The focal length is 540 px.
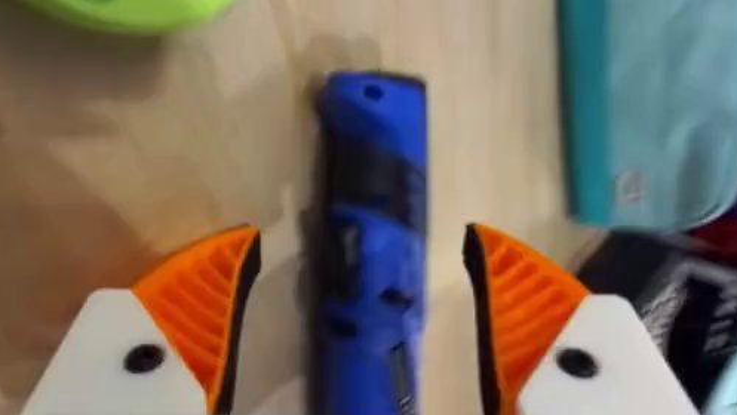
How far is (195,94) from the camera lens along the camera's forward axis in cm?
17.3

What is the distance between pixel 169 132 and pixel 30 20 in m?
0.049

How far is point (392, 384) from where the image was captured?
227 mm

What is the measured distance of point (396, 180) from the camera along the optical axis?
203 millimetres

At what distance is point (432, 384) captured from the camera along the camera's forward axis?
1.137 feet

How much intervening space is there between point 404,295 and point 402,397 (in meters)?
0.048

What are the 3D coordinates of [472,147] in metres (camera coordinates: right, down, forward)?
(0.058, -0.034, 0.306)

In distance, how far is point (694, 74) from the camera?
12.80 inches

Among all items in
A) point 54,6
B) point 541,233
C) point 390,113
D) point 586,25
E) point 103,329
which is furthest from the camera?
point 541,233

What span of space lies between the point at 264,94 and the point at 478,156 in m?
0.156

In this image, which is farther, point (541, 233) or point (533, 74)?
point (541, 233)

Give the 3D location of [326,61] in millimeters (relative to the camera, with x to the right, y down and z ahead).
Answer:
(-16, -56, 209)

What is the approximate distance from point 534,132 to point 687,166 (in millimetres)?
108

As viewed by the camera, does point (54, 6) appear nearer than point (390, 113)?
Yes

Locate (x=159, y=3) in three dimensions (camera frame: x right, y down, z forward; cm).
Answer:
(-5.3, -5.2, 13.6)

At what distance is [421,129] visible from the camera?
0.211 meters

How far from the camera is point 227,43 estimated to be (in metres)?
0.176

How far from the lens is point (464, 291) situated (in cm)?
34.5

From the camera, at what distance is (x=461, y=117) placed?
11.43 inches

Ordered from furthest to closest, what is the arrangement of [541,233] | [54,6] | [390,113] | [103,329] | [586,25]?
[541,233] > [586,25] > [390,113] > [103,329] > [54,6]

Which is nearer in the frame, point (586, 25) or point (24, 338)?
point (24, 338)

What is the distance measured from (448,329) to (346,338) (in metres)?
0.138

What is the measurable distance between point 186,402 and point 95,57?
9.6cm
